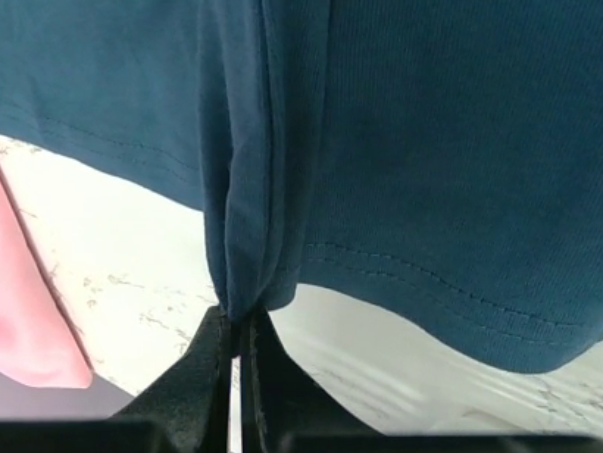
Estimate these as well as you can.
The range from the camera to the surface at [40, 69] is 0.19m.
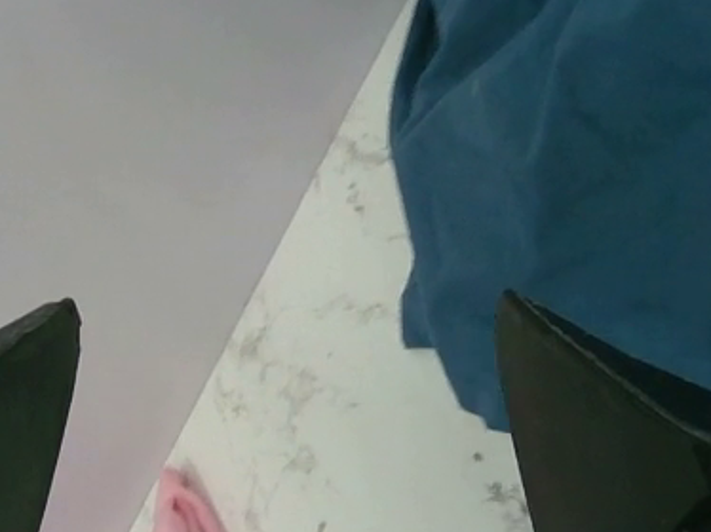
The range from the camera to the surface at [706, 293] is 0.29m.
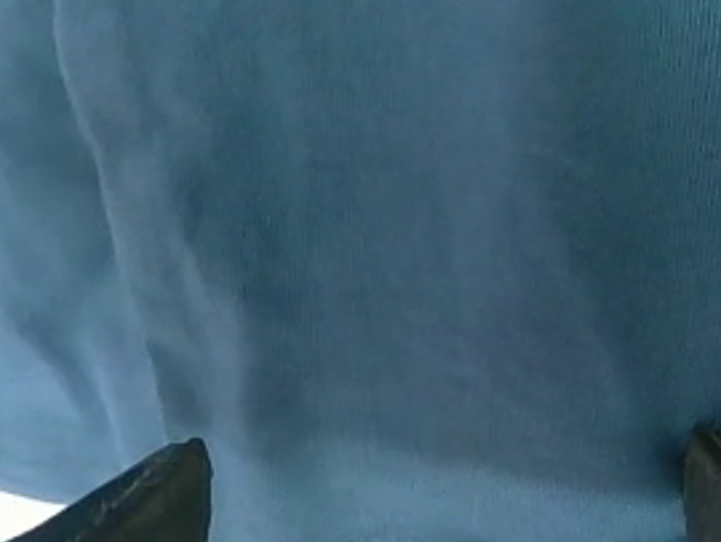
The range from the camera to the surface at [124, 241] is 0.16m.
